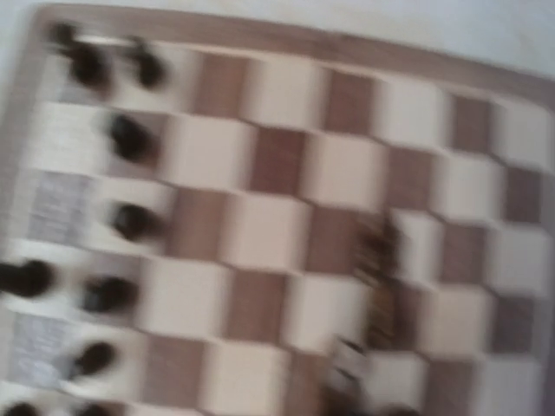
| the surface at (377,324) z-depth | 17.8 cm |
| the surface at (310,383) depth value | 17.2 cm |
| depth at the surface at (170,209) | 17.8 cm |
| camera range to the surface at (313,375) | 17.3 cm |
